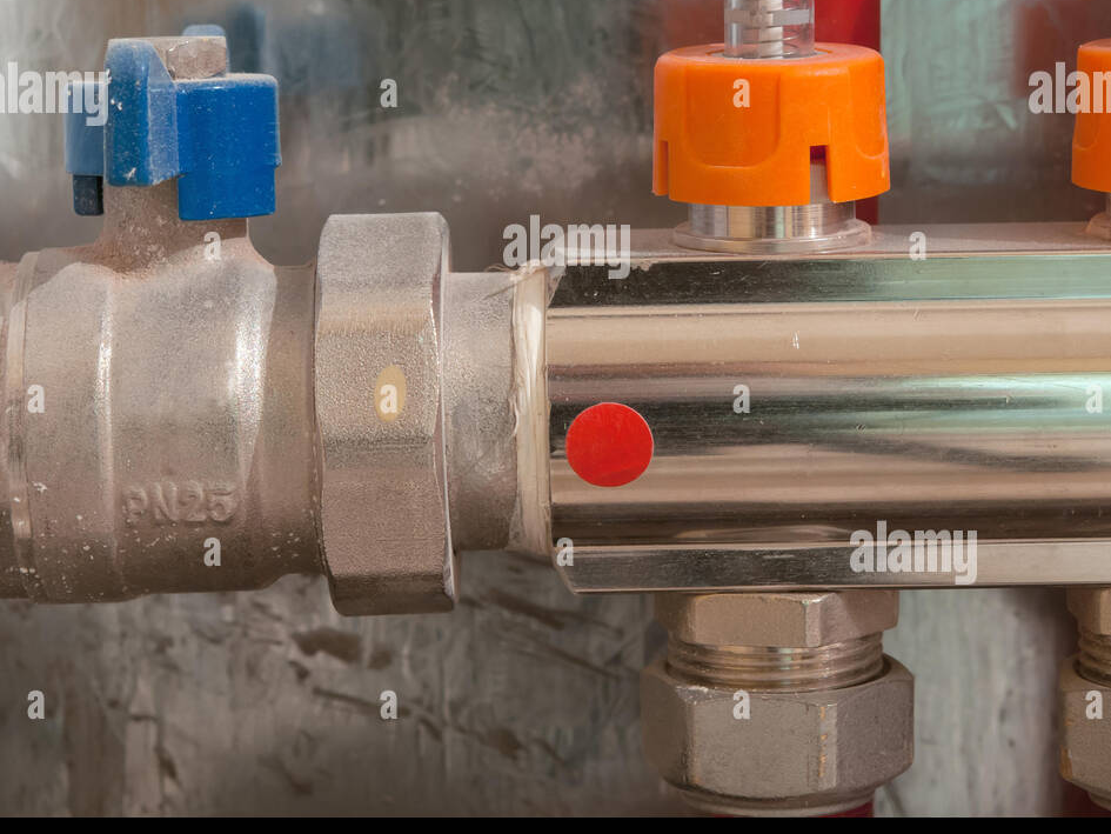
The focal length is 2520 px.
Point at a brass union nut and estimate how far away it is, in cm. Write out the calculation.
Location: (780, 736)
Endpoints: (642, 736), (911, 740)
Size in pixels = sqrt((911 - 642)^2 + (740 - 736)^2) = 269 px
Physical size ≈ 3.3 cm
Depth = focal length * physical size / size in pixels = 2520 * 3.3 / 269 = 30.9 cm
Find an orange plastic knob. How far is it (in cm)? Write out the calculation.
Location: (769, 127)
Endpoints: (653, 129), (882, 120)
Size in pixels = sqrt((882 - 653)^2 + (129 - 120)^2) = 229 px
Physical size ≈ 2.7 cm
Depth = focal length * physical size / size in pixels = 2520 * 2.7 / 229 = 29.7 cm
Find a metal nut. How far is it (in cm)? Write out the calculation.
Location: (383, 414)
Endpoints: (377, 215), (389, 611)
Size in pixels = sqrt((389 - 377)^2 + (611 - 215)^2) = 396 px
Physical size ≈ 4.6 cm
Depth = focal length * physical size / size in pixels = 2520 * 4.6 / 396 = 29.3 cm
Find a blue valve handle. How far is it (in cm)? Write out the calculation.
Location: (178, 135)
Endpoints: (67, 120), (278, 149)
Size in pixels = sqrt((278 - 67)^2 + (149 - 120)^2) = 213 px
Physical size ≈ 2.5 cm
Depth = focal length * physical size / size in pixels = 2520 * 2.5 / 213 = 29.6 cm
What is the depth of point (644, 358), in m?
0.30
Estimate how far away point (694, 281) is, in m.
0.30
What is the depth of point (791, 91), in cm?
29.7
